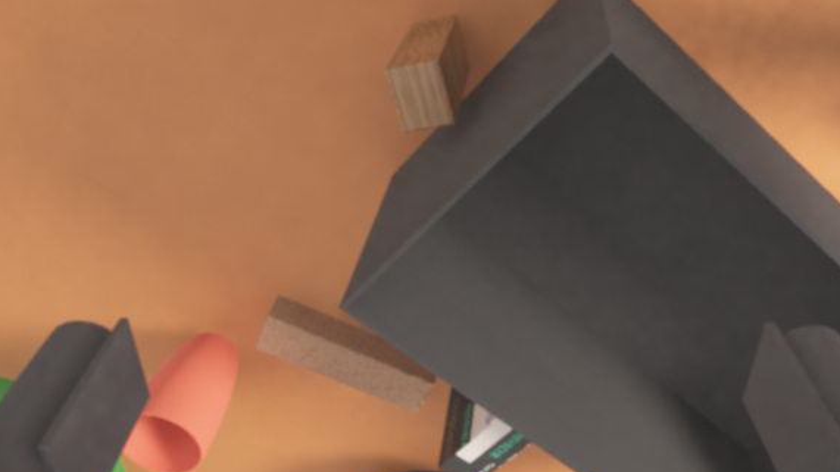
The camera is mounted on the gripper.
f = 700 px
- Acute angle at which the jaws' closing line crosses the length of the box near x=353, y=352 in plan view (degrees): 24 degrees
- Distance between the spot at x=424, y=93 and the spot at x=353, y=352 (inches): 8.1 inches
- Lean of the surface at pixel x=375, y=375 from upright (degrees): 90 degrees
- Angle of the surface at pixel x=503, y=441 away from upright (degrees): 90 degrees
